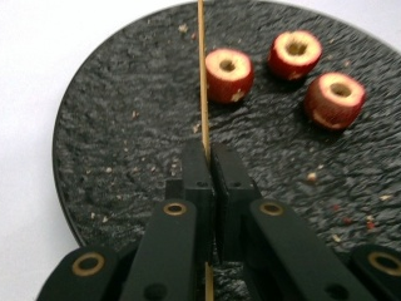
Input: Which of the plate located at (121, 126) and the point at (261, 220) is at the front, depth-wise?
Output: point at (261, 220)
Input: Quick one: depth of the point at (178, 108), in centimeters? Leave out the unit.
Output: 15.2
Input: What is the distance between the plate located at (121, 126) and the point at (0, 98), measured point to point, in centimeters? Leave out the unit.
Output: 8.9
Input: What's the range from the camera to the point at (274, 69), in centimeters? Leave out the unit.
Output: 16.9
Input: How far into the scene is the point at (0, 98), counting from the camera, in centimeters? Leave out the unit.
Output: 15.9
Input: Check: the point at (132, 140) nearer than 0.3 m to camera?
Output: Yes
